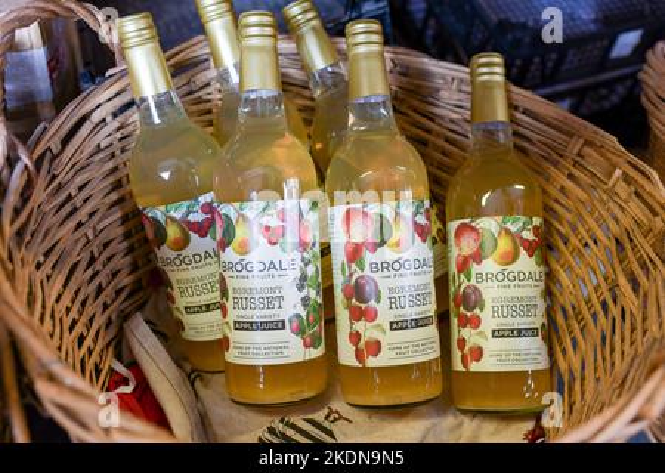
Query: camera to the bottle label at x=384, y=283 distance pls
Use millimeters. No need to be exact. Say it as you would aloud.
Result: One thousand thirty-two millimetres
Query: Work out how far the bottle label at x=384, y=283 is from the gold bottle cap at x=144, y=55. Use millimeters. No need to be exact. Say it as you would aloud.
Result: Two hundred fifty-nine millimetres
Query: How far do you reckon the spot at pixel x=138, y=328 is from the apple juice bottle at x=268, y=240? Use millimeters. No need to be exact. Say it as you would aloud.
Result: One hundred seventy-seven millimetres
Query: Tell me the distance from the viewpoint to the gold bottle cap at x=144, y=55. Use millimeters. No need to be exact. Say it as you would aloud.
Result: One thousand forty-nine millimetres
